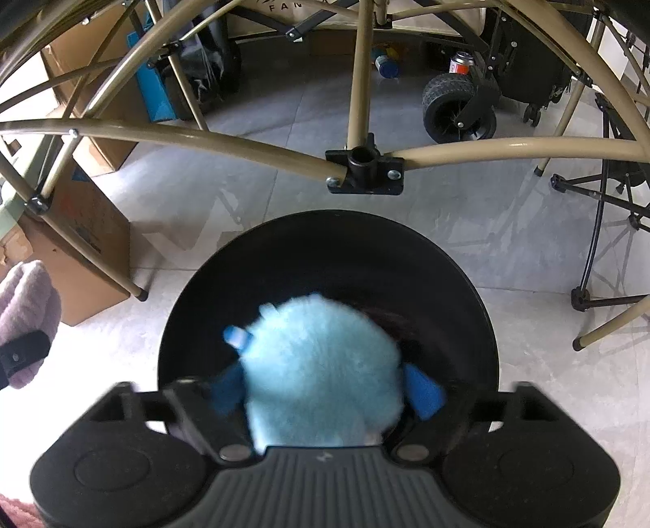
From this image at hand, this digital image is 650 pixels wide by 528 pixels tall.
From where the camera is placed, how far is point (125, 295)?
0.500 m

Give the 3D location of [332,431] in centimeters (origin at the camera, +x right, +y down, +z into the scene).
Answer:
(0.2, 4.8, 9.9)

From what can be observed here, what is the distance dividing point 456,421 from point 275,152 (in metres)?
0.165

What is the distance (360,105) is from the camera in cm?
18.1

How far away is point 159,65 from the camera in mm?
524

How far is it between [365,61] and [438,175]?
43.6 cm

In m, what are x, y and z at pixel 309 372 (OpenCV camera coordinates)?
(-0.006, 0.029, 0.107)

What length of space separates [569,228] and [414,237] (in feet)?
1.860

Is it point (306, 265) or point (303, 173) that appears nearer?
point (303, 173)

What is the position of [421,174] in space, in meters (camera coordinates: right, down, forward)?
(0.196, -0.243, 0.567)

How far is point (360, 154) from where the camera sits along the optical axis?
0.565 feet

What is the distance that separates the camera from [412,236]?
19.7 centimetres

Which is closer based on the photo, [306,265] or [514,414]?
[514,414]

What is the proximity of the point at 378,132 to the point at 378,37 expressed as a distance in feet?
1.834

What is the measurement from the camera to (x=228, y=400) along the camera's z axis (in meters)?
0.096

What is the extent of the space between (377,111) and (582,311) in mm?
661

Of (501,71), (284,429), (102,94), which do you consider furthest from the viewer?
(501,71)

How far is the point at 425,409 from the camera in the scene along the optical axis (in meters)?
0.091

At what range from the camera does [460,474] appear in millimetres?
46

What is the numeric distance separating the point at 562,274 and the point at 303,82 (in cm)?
86.8

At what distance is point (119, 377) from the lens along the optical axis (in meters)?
0.451

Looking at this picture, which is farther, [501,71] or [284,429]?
[501,71]

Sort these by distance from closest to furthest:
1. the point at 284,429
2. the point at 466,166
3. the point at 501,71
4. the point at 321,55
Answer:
the point at 284,429
the point at 501,71
the point at 466,166
the point at 321,55
